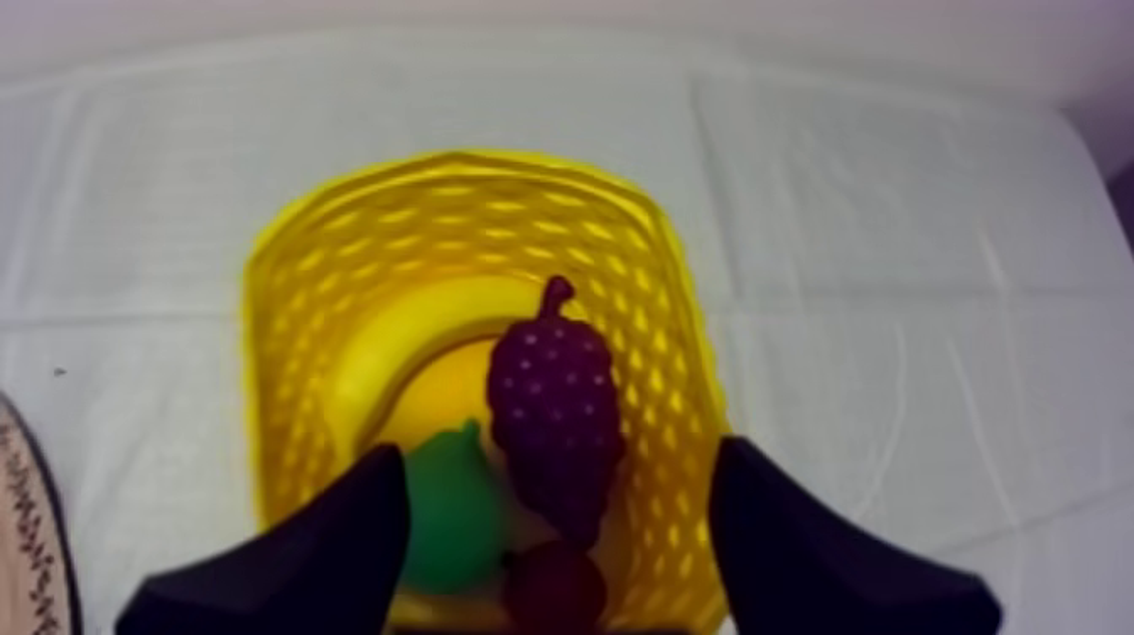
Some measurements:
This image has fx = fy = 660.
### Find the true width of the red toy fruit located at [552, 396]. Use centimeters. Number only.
5.7

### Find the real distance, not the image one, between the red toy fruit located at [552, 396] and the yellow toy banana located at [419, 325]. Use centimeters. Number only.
7.0

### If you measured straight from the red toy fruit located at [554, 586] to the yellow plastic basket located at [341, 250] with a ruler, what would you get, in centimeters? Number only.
17.3

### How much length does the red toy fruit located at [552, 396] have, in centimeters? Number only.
10.8

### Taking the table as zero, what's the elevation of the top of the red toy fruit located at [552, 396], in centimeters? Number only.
4.9

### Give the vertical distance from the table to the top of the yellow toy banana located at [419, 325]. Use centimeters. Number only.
4.1

